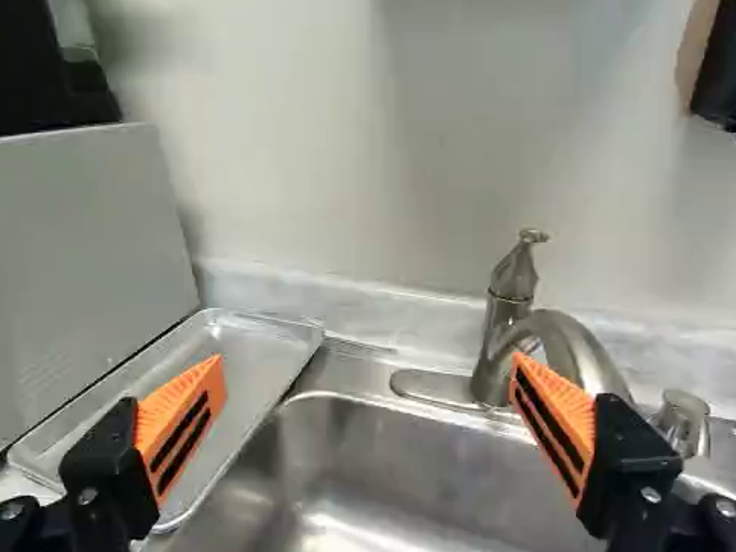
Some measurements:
### What's the z-distance of the point at (307, 467) from the camera?
a) 32 inches
b) 7 inches
c) 19 inches
d) 11 inches
c)

### Please verify whether the lens is less than 52 inches from the tray at (261, 346).
a) No
b) Yes
b)

### camera to the basin at (396, 474) distance pls
a) 5 inches
b) 18 inches
c) 10 inches
d) 34 inches
b)

### Compute the depth of the point at (302, 185) in camera coordinates.
a) 30 inches
b) 43 inches
c) 21 inches
d) 15 inches
c)

